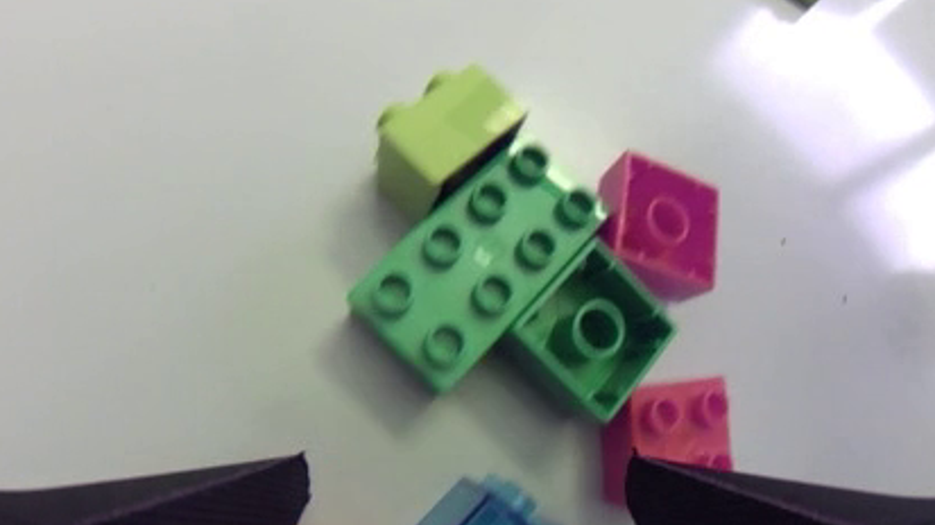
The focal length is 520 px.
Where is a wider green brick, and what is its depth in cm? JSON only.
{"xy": [465, 272], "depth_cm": 11.8}
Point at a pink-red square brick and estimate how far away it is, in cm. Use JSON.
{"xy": [659, 229], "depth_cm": 13.2}
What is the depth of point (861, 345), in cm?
16.3
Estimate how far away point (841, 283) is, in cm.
16.5
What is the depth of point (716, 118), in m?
0.165
